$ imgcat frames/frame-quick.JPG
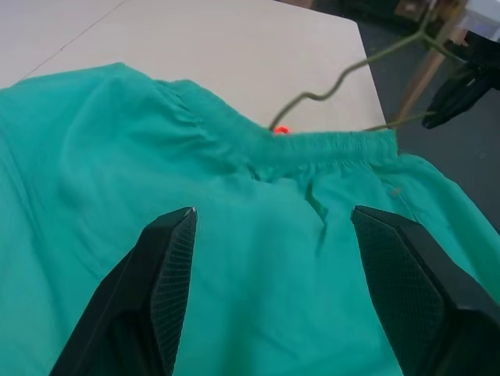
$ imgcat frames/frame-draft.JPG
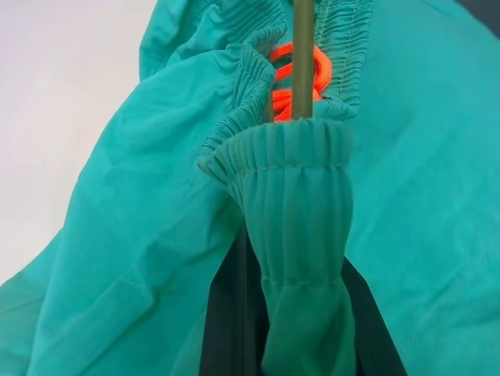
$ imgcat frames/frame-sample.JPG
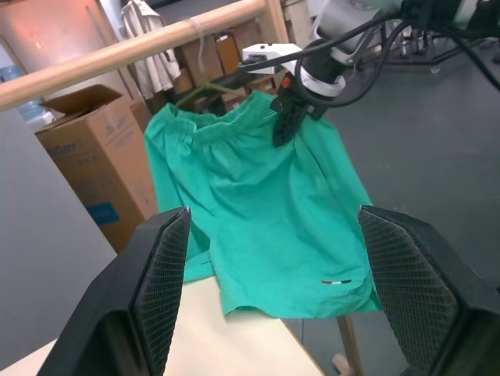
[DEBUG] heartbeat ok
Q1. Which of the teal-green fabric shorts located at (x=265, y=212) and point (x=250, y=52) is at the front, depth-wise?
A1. point (x=250, y=52)

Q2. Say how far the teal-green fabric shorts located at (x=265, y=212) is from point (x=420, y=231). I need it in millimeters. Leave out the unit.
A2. 398

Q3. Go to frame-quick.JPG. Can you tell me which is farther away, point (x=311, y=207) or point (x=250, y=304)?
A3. point (x=311, y=207)

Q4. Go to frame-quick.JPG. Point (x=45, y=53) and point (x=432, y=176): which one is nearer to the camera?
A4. point (x=432, y=176)

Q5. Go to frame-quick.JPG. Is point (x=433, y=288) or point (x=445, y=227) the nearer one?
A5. point (x=433, y=288)

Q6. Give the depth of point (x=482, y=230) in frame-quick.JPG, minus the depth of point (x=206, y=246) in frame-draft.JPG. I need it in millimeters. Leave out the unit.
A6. 85

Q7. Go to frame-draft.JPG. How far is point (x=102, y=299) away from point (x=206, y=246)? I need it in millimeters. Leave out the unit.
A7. 45

